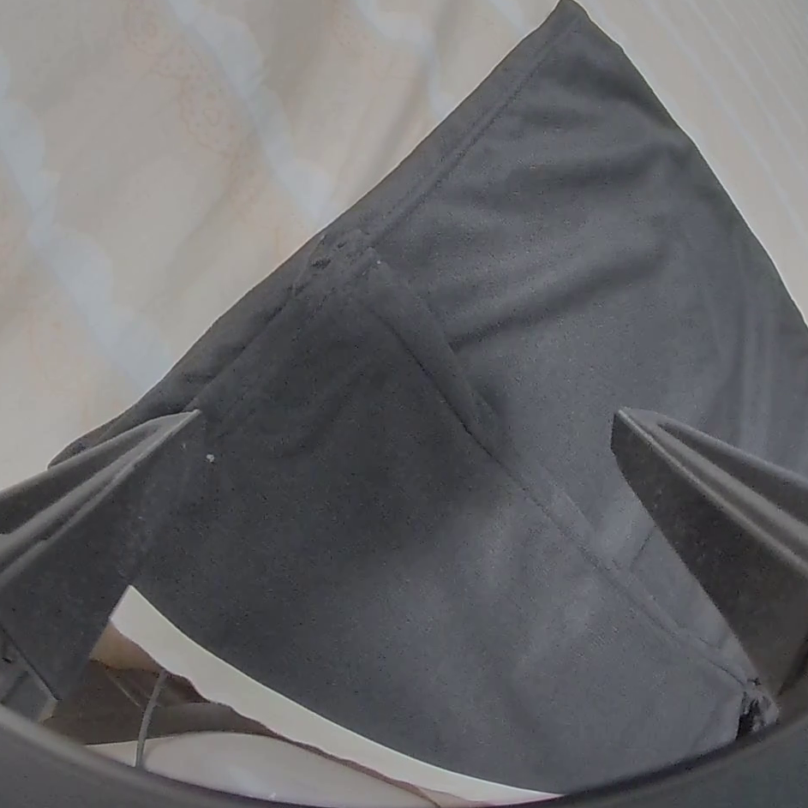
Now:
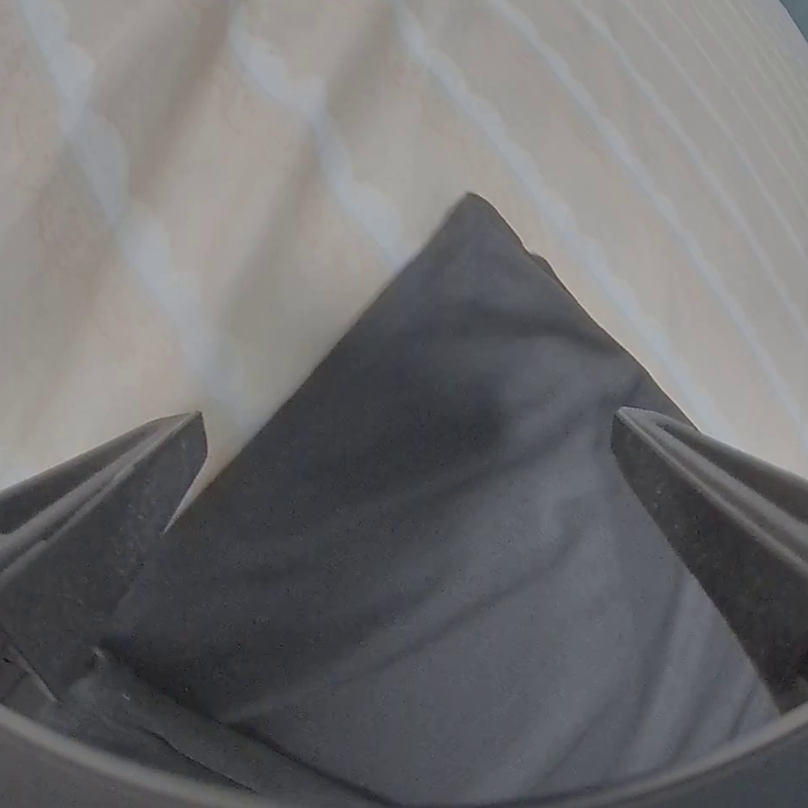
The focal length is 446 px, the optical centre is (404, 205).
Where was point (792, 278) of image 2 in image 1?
[797, 148]
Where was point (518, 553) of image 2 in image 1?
[628, 253]
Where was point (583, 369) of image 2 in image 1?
[652, 133]
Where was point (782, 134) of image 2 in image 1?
[784, 45]
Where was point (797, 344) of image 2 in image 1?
[806, 198]
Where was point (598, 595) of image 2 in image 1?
[686, 316]
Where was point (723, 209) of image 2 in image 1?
[736, 77]
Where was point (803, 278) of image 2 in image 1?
[807, 153]
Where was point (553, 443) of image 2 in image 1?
[639, 178]
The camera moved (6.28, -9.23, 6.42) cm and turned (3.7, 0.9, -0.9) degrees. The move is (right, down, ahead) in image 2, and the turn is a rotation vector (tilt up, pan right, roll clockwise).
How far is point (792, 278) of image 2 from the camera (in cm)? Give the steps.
Match in image 1: (797, 148)
Lens distortion: too large to triangulate
Depth by eye: about 30.9 cm
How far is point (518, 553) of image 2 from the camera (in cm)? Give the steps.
Match in image 1: (628, 253)
Lens distortion: too large to triangulate
Depth by eye: about 13.8 cm
